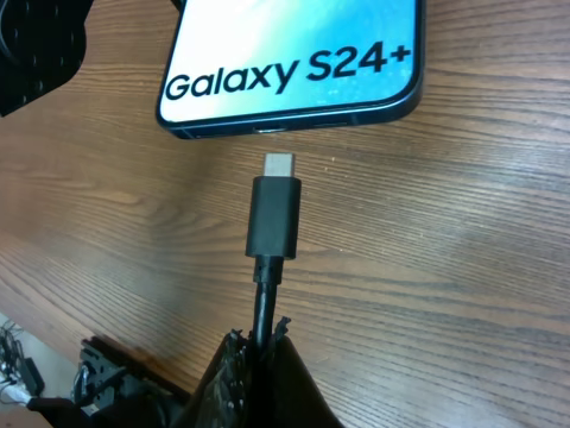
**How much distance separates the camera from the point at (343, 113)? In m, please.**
0.091

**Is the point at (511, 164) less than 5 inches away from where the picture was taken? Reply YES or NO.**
NO

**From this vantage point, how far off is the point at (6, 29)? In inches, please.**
6.6

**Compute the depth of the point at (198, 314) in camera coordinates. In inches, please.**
16.8

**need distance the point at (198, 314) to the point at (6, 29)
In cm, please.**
32.6

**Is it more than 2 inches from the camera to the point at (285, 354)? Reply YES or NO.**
YES

